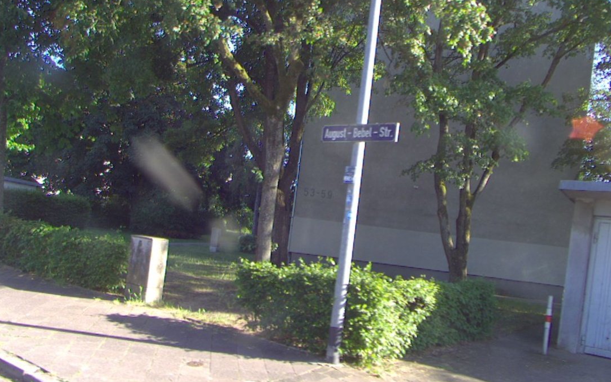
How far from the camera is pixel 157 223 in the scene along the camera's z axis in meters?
41.7

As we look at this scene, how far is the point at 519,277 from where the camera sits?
21143 mm

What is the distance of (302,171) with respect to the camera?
2213cm

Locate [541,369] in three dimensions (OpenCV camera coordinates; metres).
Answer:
(3.27, 2.37, 7.64)

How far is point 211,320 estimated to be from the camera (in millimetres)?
7988

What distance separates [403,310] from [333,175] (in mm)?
15131

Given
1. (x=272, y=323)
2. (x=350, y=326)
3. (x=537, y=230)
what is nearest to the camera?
(x=350, y=326)

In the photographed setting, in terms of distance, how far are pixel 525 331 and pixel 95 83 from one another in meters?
12.6

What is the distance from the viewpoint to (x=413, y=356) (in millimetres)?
7532

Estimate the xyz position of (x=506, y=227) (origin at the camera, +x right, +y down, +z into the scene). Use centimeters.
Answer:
(760, 135, 2138)

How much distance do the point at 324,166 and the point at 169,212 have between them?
21724mm

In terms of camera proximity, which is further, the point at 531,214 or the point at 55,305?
the point at 531,214

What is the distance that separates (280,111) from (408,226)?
13.1m

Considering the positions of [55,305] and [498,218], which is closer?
[55,305]

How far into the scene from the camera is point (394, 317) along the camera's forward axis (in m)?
6.81

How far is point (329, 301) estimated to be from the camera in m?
6.72

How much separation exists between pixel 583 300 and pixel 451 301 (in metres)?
2.69

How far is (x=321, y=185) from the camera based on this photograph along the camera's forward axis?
22030 mm

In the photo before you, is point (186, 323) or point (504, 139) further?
point (504, 139)

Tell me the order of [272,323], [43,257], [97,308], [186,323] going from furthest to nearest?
[43,257] > [97,308] > [186,323] > [272,323]

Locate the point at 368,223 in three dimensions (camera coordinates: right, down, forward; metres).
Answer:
(2.46, 1.24, 21.75)

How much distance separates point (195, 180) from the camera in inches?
1840

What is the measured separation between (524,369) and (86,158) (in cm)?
3829
